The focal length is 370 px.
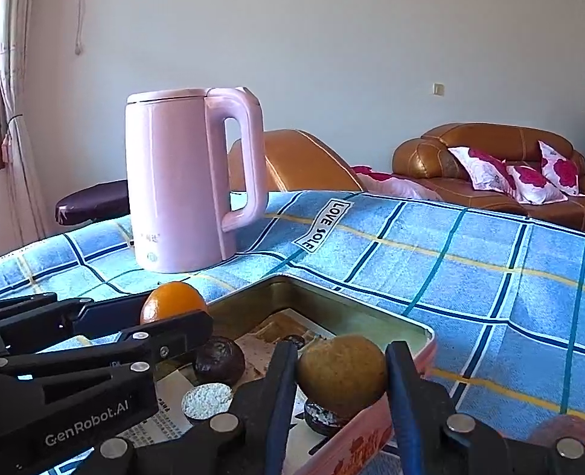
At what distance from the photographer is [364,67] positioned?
233.0 cm

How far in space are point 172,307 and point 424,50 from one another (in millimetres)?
2813

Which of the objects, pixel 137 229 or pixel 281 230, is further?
pixel 281 230

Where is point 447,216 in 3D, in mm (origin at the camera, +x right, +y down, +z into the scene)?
(182, -26, 409)

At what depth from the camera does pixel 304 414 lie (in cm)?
20.5

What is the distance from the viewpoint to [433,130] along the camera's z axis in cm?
254.2

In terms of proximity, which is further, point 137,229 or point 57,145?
point 57,145

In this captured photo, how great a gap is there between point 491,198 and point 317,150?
119.7 cm

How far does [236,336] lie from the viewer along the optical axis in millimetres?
295

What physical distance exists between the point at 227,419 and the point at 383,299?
0.928 ft

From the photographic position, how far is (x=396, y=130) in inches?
99.40

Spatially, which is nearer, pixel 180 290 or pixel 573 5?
pixel 180 290

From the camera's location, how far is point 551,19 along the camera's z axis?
8.253 ft

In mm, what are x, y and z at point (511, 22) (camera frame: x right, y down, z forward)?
(1849, -1953, 2451)

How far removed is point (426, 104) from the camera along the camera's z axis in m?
2.518

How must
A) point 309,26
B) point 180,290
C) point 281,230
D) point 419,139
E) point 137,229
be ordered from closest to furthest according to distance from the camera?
1. point 180,290
2. point 137,229
3. point 281,230
4. point 309,26
5. point 419,139

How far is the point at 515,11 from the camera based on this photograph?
242.4 centimetres

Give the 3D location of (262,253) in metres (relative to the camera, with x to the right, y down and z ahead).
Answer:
(-0.036, 0.019, 0.449)

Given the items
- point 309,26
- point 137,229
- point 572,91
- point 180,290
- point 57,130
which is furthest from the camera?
point 572,91

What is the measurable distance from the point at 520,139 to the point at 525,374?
9.787 feet

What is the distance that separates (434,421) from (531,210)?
2.332m

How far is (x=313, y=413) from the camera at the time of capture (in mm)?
194

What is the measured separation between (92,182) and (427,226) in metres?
2.243
